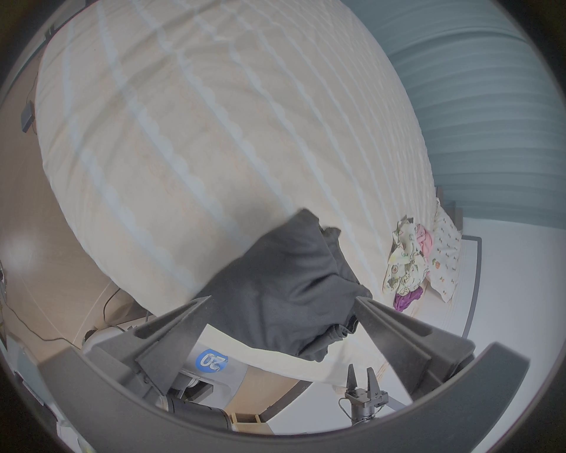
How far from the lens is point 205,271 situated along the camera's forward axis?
15.8 cm

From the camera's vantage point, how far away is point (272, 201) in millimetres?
197

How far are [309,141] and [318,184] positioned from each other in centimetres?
7.0

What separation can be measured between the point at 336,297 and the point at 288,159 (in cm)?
22.4

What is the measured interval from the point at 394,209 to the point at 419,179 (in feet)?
1.41

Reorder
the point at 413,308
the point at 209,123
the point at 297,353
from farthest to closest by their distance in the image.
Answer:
the point at 413,308
the point at 297,353
the point at 209,123

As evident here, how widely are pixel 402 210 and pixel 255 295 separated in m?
0.54

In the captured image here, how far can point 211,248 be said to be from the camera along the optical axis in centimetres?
16.0

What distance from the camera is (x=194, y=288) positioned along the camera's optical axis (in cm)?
15.1

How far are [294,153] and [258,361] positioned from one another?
13.44 inches

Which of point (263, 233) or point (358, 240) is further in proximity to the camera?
point (358, 240)

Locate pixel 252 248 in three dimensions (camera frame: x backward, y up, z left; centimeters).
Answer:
(-17.5, -2.5, 3.5)

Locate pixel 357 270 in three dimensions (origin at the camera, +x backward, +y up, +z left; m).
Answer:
(-0.314, -0.096, -0.167)

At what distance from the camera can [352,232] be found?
291 millimetres

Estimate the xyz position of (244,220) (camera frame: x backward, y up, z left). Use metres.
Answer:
(-0.179, 0.007, 0.045)

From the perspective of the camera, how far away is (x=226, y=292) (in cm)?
15.9

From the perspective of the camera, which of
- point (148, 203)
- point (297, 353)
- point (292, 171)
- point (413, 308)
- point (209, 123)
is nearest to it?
point (148, 203)

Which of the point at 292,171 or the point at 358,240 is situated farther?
the point at 358,240

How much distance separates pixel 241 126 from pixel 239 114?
0.060ft

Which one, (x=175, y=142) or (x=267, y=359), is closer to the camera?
(x=175, y=142)

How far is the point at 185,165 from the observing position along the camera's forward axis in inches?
5.47

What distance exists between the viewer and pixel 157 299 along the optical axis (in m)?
0.13

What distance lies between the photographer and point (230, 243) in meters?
0.17
